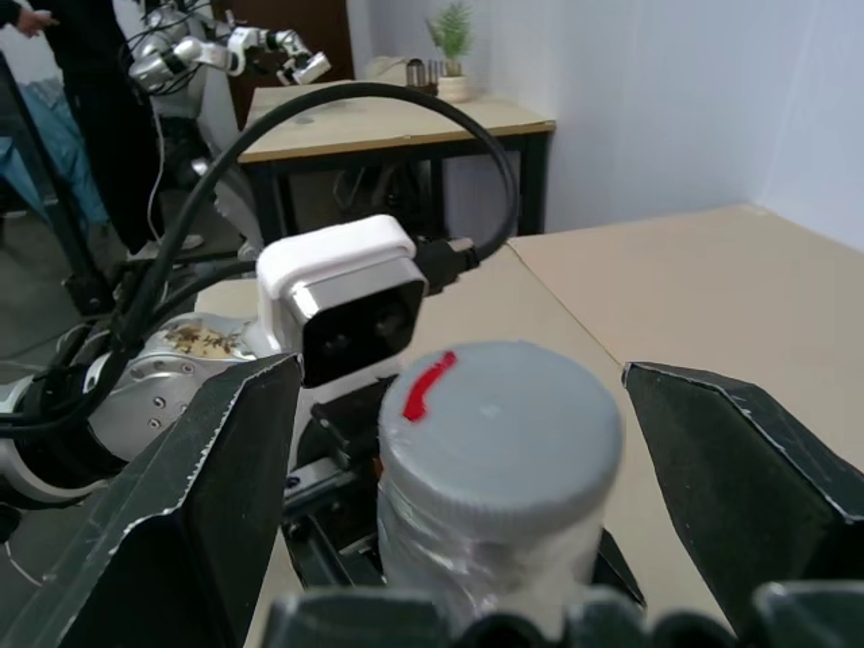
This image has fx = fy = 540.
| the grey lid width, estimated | 4.4cm. |
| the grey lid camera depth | 8.9cm. |
